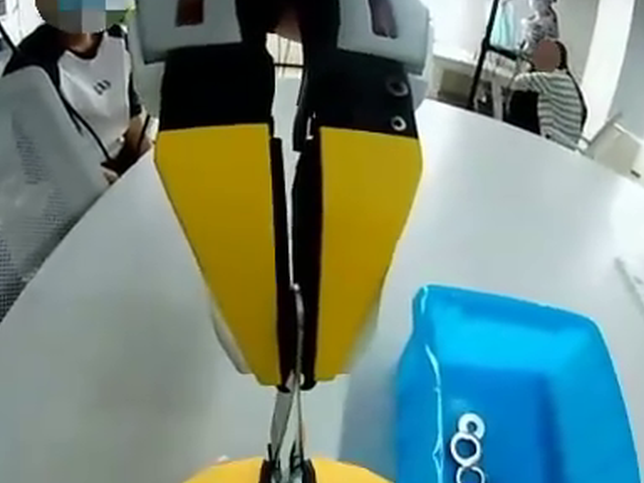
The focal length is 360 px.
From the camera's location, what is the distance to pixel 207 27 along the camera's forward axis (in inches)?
2.53

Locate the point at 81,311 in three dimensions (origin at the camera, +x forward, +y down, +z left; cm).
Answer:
(18.6, 3.9, 15.3)

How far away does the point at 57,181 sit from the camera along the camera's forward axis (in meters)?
0.257

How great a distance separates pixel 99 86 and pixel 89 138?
0.425ft

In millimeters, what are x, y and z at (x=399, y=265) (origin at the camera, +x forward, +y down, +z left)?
(253, 17, -57)

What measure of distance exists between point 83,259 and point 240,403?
0.554ft

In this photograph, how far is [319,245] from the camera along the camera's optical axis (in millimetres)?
60

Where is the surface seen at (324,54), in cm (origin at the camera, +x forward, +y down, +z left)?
(6.9, -4.0, -0.1)

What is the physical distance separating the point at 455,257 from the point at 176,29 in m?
0.255

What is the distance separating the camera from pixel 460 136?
522 millimetres

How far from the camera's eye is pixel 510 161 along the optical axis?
0.481 meters

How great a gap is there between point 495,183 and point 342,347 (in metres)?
0.413

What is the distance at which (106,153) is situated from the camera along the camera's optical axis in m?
0.749

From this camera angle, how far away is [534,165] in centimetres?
50.1

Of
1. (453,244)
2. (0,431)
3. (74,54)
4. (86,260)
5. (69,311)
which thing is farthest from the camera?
(74,54)

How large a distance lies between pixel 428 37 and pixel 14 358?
25.6 centimetres

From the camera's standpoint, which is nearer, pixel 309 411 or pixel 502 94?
pixel 309 411

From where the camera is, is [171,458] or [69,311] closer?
[171,458]

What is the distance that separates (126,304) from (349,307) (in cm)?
18.7

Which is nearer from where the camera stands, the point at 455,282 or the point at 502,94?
the point at 455,282

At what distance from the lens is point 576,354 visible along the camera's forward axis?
163mm

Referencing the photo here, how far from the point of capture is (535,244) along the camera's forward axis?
1.018 feet

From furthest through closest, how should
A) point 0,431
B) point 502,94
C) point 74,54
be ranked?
point 502,94 > point 74,54 > point 0,431
